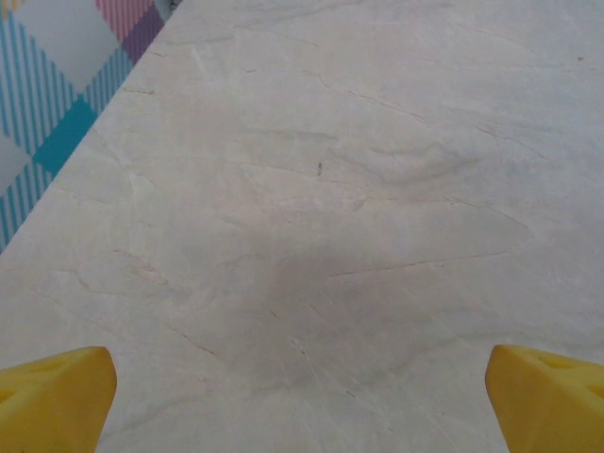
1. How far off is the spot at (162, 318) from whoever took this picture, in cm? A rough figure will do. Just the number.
23
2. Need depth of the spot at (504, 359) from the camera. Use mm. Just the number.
86
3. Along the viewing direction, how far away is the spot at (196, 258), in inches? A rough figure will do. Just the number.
10
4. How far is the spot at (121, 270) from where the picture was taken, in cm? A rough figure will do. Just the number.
25
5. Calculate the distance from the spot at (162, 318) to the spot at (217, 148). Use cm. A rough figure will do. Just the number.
14
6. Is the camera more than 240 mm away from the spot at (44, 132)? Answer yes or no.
Yes.
